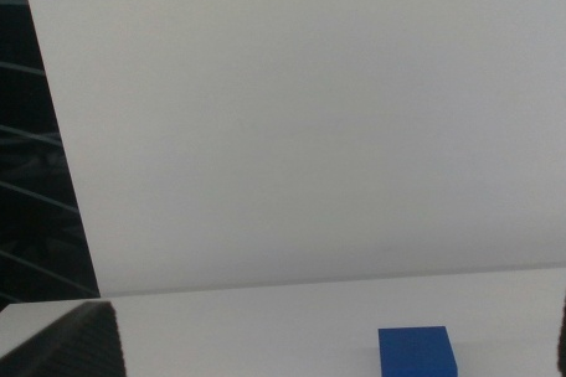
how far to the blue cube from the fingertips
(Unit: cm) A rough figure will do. 27cm.
